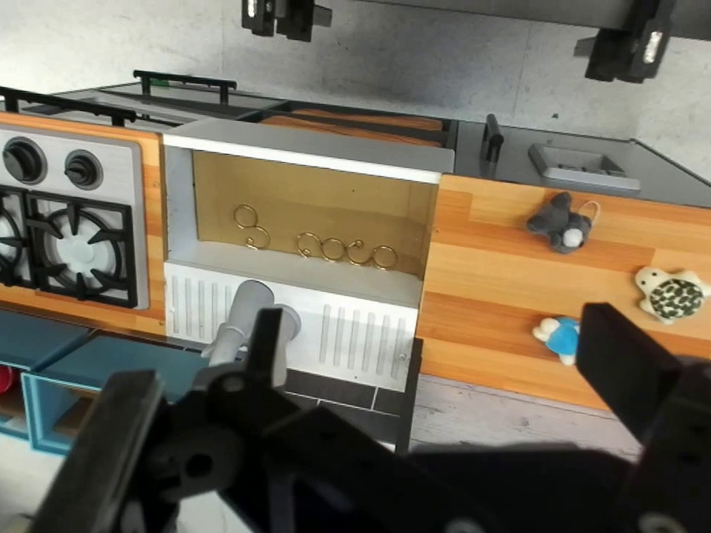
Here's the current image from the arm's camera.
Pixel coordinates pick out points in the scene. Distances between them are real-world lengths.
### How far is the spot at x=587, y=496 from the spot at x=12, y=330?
30.9 in

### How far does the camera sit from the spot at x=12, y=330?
27.7 in

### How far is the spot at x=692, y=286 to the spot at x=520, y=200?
7.4 in

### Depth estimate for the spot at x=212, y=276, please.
27.8 in

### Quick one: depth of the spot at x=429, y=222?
27.6 in

